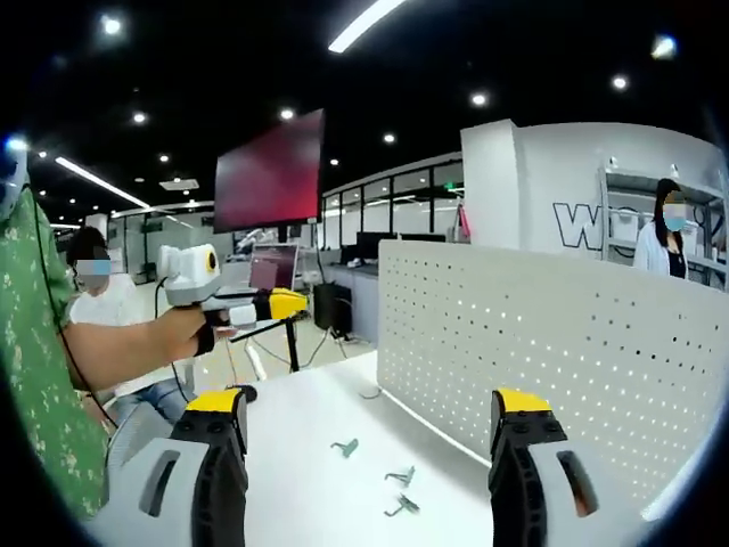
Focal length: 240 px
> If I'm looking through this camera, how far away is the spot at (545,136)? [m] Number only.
1.753
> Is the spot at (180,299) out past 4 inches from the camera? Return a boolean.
True
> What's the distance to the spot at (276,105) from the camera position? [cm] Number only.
223.2
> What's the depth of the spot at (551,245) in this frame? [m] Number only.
1.972
